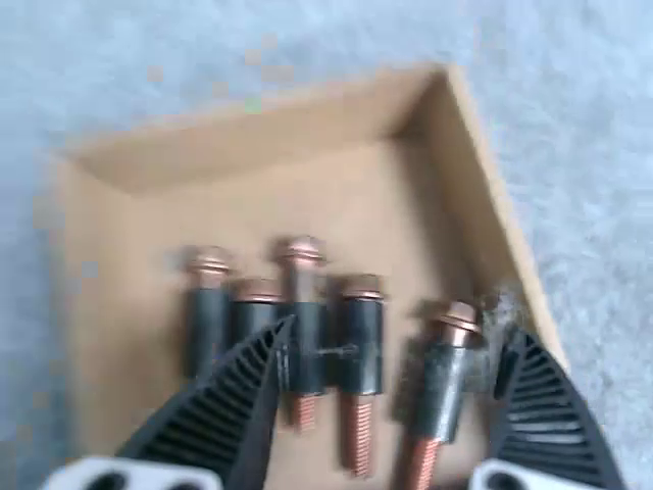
What's the distance from my viewpoint to the surface at x=398, y=290? Reply in plain English. -> Approximately 19.7 centimetres.
What's the distance from my viewpoint to the surface at x=186, y=209? Reply in plain English. -> Approximately 20.5 centimetres.
What's the distance from my viewpoint to the surface at x=364, y=239? Reply in plain English. -> Approximately 20.1 centimetres.
What's the distance from my viewpoint to the surface at x=563, y=128? Reply in plain English. -> Approximately 21.6 centimetres.
What's the distance from my viewpoint to the surface at x=464, y=75? Reply in plain English. -> Approximately 22.5 centimetres.
What's the distance from my viewpoint to the surface at x=518, y=284? Reply in plain English. -> Approximately 15.8 centimetres.
Any idea how far the surface at x=563, y=128 is from the surface at x=364, y=239? Reply in plain English. -> I get 10.8 centimetres.
